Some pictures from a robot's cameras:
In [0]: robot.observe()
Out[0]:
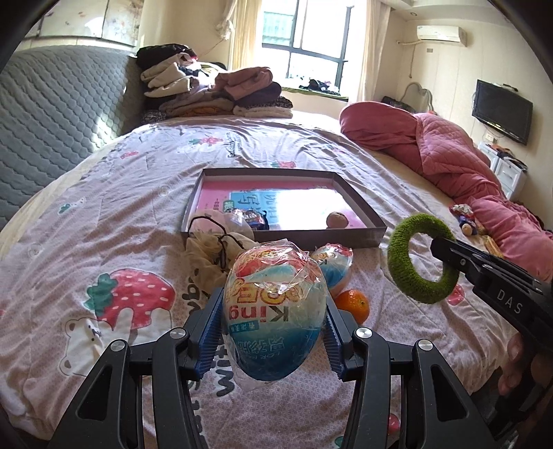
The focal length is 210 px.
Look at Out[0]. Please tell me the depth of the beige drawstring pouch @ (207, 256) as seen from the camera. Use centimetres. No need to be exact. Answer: 23
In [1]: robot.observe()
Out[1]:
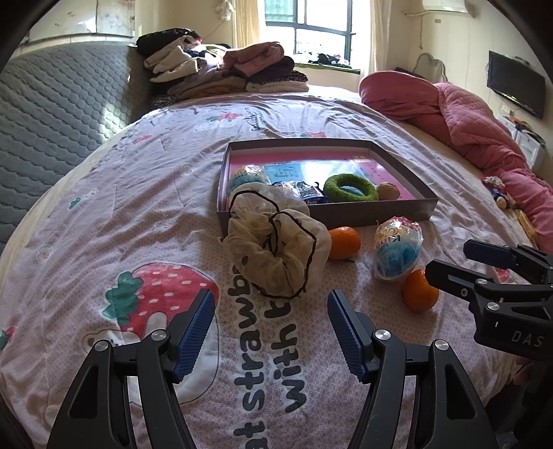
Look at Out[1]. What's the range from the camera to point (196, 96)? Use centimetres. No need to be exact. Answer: 103
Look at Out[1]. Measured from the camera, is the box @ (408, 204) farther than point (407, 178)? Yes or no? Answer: no
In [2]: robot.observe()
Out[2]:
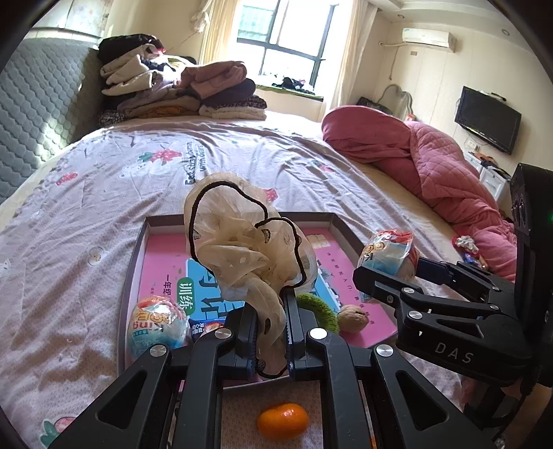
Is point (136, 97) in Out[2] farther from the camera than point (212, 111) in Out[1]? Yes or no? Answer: yes
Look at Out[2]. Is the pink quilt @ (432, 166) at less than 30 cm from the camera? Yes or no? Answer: no
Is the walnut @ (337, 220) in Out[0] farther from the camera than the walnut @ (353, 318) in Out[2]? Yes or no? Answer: yes
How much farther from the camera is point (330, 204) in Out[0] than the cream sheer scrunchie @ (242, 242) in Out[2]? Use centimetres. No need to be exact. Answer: 30
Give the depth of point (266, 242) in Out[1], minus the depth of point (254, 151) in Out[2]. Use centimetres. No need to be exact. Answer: -39
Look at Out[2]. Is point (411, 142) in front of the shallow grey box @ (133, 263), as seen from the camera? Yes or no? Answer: no
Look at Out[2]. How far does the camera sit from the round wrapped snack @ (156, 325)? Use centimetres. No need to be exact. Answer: 13
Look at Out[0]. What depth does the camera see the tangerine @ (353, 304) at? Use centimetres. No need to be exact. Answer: 20
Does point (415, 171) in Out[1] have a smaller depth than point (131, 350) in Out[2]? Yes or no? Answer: no
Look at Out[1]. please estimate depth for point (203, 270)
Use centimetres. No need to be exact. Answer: 20
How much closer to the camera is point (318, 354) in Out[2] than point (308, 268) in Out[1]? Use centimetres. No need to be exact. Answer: 10
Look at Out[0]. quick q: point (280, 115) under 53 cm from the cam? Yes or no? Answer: no
